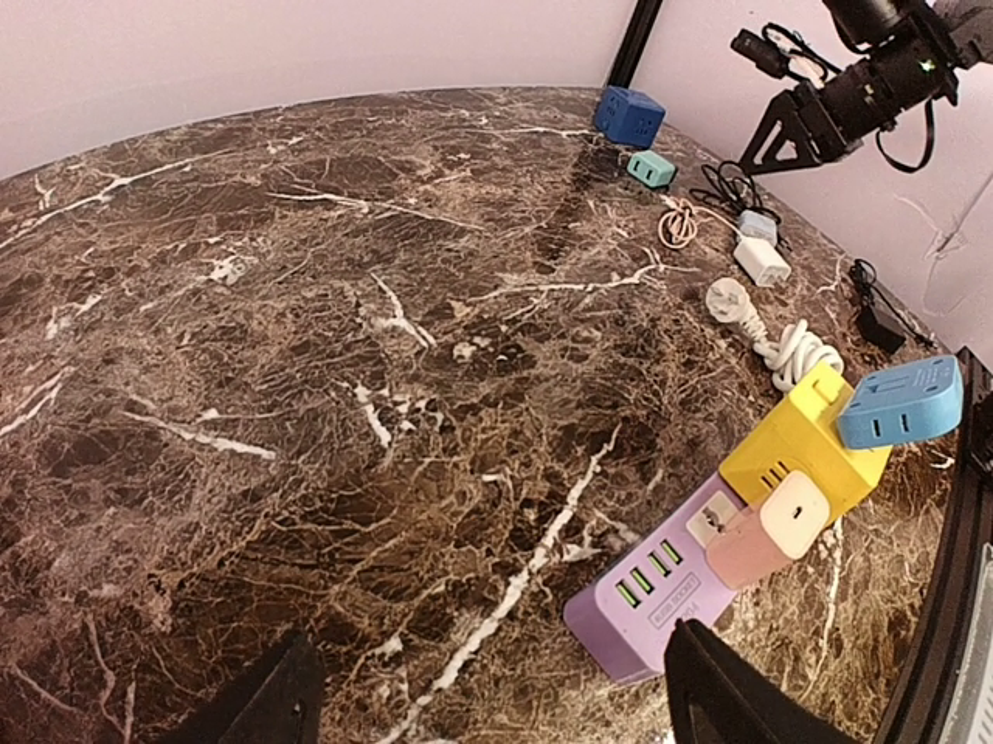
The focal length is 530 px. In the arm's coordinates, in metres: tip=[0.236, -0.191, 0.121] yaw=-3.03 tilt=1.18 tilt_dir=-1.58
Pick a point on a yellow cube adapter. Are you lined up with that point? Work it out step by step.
Yellow cube adapter: at (795, 437)
Where the gripper would land if it went straight down: (417, 714)
Error right in the picture ≈ 0.146 m
Error up in the picture ≈ 0.094 m
Picture right, in the arm's axes = (cos(yaw), sin(yaw)) = (cos(-3.03), sin(-3.03)) = (-0.994, -0.111)
Picture up, in the arm's axes = (-sin(yaw), cos(yaw)) = (0.111, -0.994)
Move = error right × picture right + error up × picture up = 0.146 × (-0.994, -0.111) + 0.094 × (0.111, -0.994) = (-0.135, -0.110) m
New position = tip + move = (0.236, -0.191) + (-0.135, -0.110) = (0.101, -0.301) m
Distance to move = √((-0.135)² + (-0.110)²) = 0.174 m
Lined up (within 0.02 m)? 0.174 ≥ 0.02, so no
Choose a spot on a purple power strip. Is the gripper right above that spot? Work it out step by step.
Purple power strip: at (626, 616)
Where the gripper would land if it went straight down: (417, 714)
Error right in the picture ≈ 0.075 m
Error up in the picture ≈ 0.036 m
Picture right, in the arm's axes = (cos(yaw), sin(yaw)) = (cos(-3.03), sin(-3.03)) = (-0.994, -0.111)
Picture up, in the arm's axes = (-sin(yaw), cos(yaw)) = (0.111, -0.994)
Move = error right × picture right + error up × picture up = 0.075 × (-0.994, -0.111) + 0.036 × (0.111, -0.994) = (-0.071, -0.044) m
New position = tip + move = (0.236, -0.191) + (-0.071, -0.044) = (0.165, -0.235) m
Distance to move = √((-0.071)² + (-0.044)²) = 0.084 m
Lined up (within 0.02 m)? 0.084 ≥ 0.02, so no
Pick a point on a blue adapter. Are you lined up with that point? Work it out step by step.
Blue adapter: at (905, 403)
Where the gripper would land if it went straight down: (417, 714)
Error right in the picture ≈ 0.162 m
Error up in the picture ≈ 0.076 m
Picture right, in the arm's axes = (cos(yaw), sin(yaw)) = (cos(-3.03), sin(-3.03)) = (-0.994, -0.111)
Picture up, in the arm's axes = (-sin(yaw), cos(yaw)) = (0.111, -0.994)
Move = error right × picture right + error up × picture up = 0.162 × (-0.994, -0.111) + 0.076 × (0.111, -0.994) = (-0.153, -0.094) m
New position = tip + move = (0.236, -0.191) + (-0.153, -0.094) = (0.083, -0.285) m
Distance to move = √((-0.153)² + (-0.094)²) = 0.180 m
Lined up (within 0.02 m)? 0.180 ≥ 0.02, so no
